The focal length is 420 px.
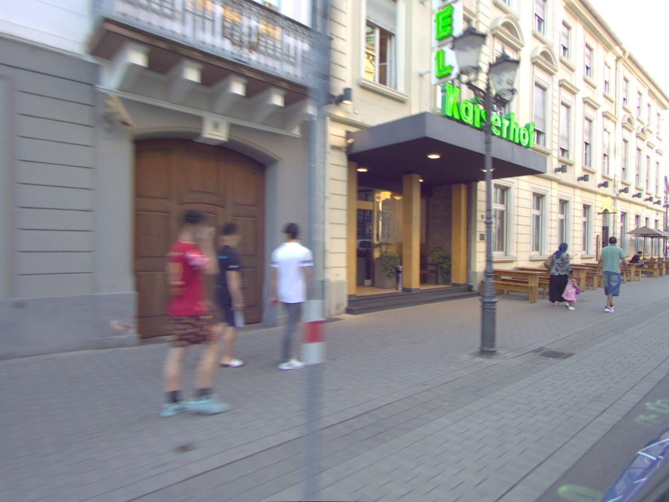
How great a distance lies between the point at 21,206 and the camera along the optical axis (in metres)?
5.07

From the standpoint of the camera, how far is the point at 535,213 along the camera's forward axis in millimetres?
15220

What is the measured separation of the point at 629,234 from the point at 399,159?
20725mm

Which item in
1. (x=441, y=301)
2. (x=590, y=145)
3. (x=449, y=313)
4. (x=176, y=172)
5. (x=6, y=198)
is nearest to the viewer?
(x=6, y=198)

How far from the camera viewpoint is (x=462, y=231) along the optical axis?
1241 centimetres

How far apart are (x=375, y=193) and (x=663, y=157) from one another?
28.3 meters

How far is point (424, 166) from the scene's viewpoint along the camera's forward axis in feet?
34.5

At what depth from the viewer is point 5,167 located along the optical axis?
494 centimetres

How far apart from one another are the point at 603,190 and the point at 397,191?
13869 mm

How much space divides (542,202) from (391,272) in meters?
8.34

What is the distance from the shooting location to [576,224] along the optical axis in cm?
1836

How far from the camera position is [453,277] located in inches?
497

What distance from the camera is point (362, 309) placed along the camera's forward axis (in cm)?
891

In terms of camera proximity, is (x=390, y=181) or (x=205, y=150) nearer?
(x=205, y=150)

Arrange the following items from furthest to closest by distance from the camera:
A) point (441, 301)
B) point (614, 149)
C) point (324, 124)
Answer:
point (614, 149) → point (441, 301) → point (324, 124)

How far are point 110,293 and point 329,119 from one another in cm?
506

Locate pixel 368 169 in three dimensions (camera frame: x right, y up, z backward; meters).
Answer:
(0.89, 2.05, -10.87)

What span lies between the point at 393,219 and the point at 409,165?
87.4 inches

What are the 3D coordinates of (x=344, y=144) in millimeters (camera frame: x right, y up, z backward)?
(43, 463, -1877)

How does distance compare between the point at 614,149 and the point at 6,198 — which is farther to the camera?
the point at 614,149

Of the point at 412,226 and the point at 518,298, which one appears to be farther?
the point at 518,298

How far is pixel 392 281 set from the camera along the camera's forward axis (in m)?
11.5

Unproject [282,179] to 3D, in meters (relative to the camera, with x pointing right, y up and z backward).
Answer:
(-0.99, 1.31, -7.83)
